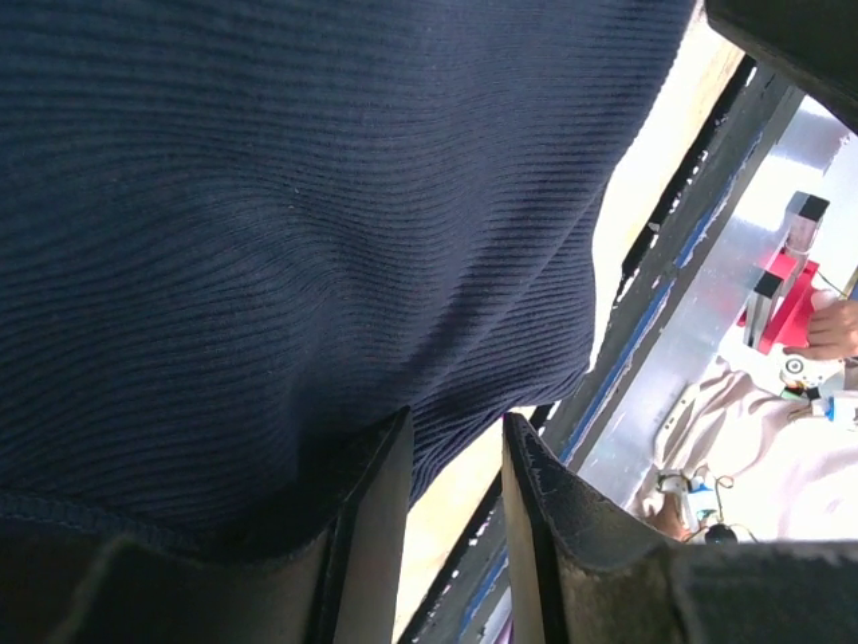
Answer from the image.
State the lateral offset of the navy fabric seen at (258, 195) with respect to the gripper tips.
[1] left: 2.3cm
[2] right: 2.3cm
1

Work out how far the navy fabric is from the camera's viewpoint.
[1] 16.2cm
[2] 7.8cm
2

